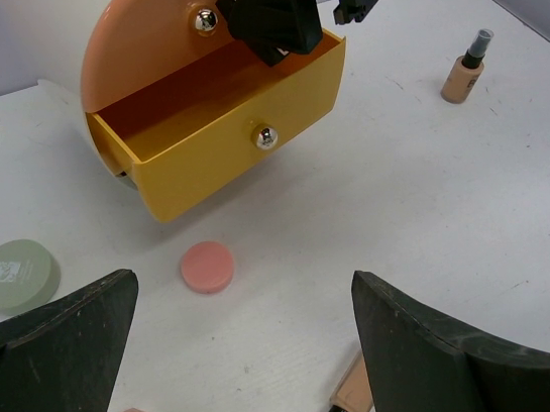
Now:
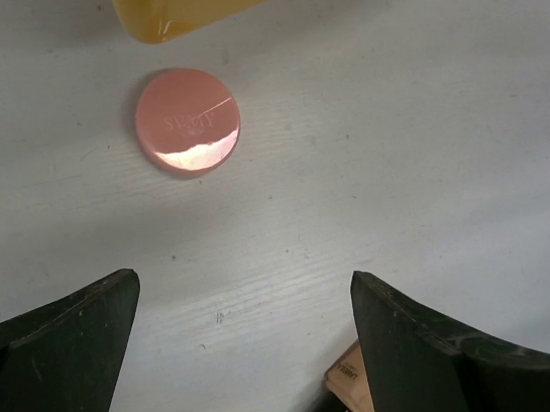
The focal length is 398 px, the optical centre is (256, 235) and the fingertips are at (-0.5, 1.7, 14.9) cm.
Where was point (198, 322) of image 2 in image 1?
[233, 374]
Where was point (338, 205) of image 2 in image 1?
[305, 289]
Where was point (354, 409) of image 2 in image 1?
[350, 411]
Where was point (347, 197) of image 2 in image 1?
[309, 284]
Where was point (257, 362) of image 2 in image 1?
[278, 396]
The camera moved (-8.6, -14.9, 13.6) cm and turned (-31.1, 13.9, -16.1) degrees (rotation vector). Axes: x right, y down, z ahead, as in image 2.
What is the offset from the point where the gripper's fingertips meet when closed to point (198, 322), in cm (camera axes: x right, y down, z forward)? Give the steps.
Match in image 1: (233, 374)
Lens distortion: small
With the camera's turn undone = (233, 374) rotated by (31.1, -13.9, 16.1) degrees = (126, 128)
Disparity in y = 128 - 322 = -194 px
Pixels from centre = 128 - 235 = -107 px
Depth = (focal length * move down - pixels from centre * move ahead) / disparity = (398 * (-14.9) - (-107) * 13.6) / (-194) = (-5930.2 - (-1455.2)) / (-194) = -4475 / (-194) = 23.1 cm
Right of the camera = (x - centre x) * depth / focal length = (198 - 256) * 23.1 / 398 = -3.4 cm
Down from the camera = (y - centre y) * depth / focal length = (322 - 235) * 23.1 / 398 = 5.0 cm
From the fingertips = (right, down, depth) - fingertips = (-3.4, 5.0, 23.1) - (-0.5, 1.7, 14.9) = (-2.9, 3.3, 8.2) cm
Would the fingertips close on that exact spot? no
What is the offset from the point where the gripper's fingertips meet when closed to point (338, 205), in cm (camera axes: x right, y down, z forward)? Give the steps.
Match in image 1: (305, 289)
Lens distortion: small
With the camera's turn undone = (305, 289) rotated by (31.1, -13.9, 16.1) degrees = (221, 63)
Disparity in y = 63 - 205 = -142 px
Pixels from centre = 63 - 235 = -172 px
Depth = (focal length * move down - pixels from centre * move ahead) / disparity = (398 * (-14.9) - (-172) * 13.6) / (-142) = (-5930.2 - (-2339.2)) / (-142) = -3591 / (-142) = 25.3 cm
Right of the camera = (x - centre x) * depth / focal length = (338 - 256) * 25.3 / 398 = 5.2 cm
Down from the camera = (y - centre y) * depth / focal length = (205 - 235) * 25.3 / 398 = -1.9 cm
From the fingertips = (right, down, depth) - fingertips = (5.2, -1.9, 25.3) - (-0.5, 1.7, 14.9) = (5.7, -3.6, 10.4) cm
Would the fingertips close on that exact spot? no
